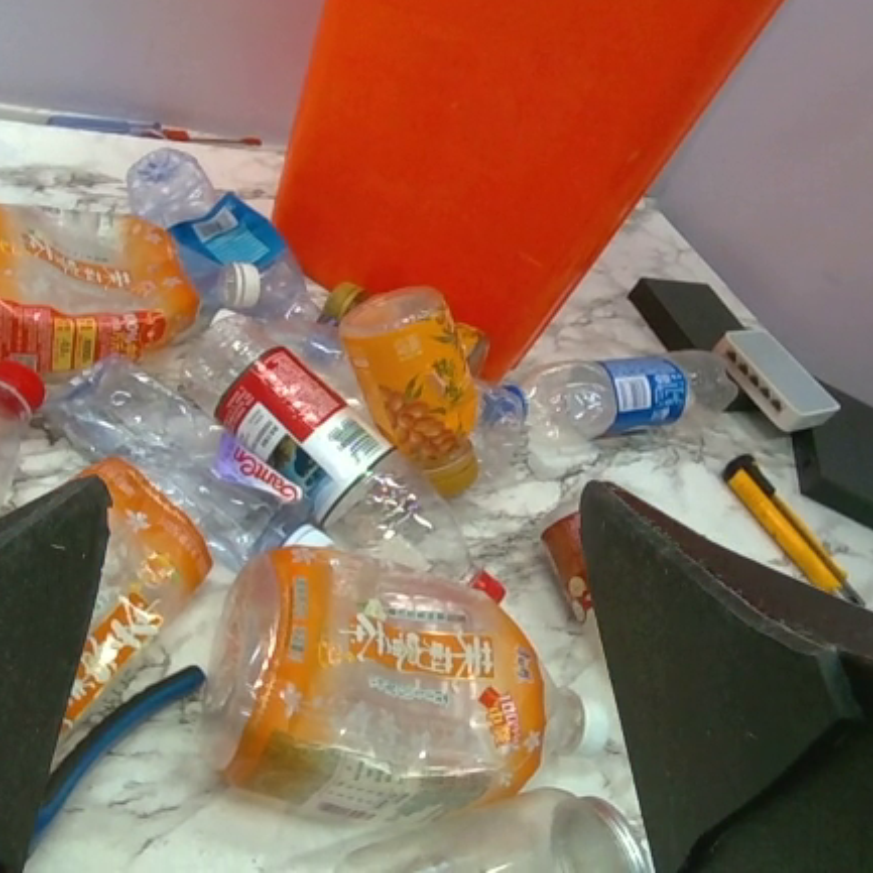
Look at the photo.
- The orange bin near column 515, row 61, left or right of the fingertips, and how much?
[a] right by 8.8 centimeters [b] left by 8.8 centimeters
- [a] right by 8.8 centimeters
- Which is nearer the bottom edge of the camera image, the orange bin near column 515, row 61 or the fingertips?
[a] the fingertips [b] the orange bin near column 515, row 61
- [a] the fingertips
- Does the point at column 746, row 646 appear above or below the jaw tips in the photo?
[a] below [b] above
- [a] below
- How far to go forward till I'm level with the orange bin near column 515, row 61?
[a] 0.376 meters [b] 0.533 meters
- [a] 0.376 meters
